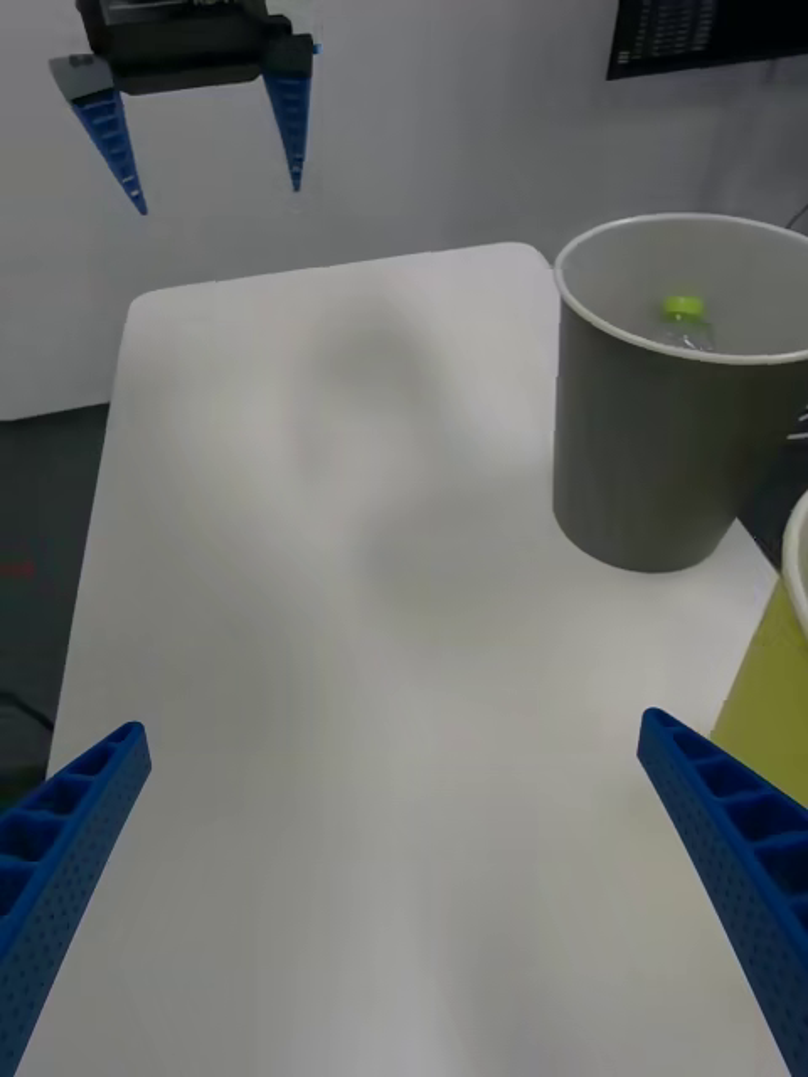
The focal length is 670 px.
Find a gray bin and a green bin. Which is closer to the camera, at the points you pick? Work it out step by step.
Gray bin: at (647, 436), depth ≈ 45.5 cm
Green bin: at (778, 673), depth ≈ 30.1 cm
Comparison: 30.1 < 45.5
Closer to the camera: green bin
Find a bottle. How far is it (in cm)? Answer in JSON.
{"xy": [680, 312], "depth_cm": 54.1}
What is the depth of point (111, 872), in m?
0.42
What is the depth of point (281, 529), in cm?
62.7
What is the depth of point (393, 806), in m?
0.45
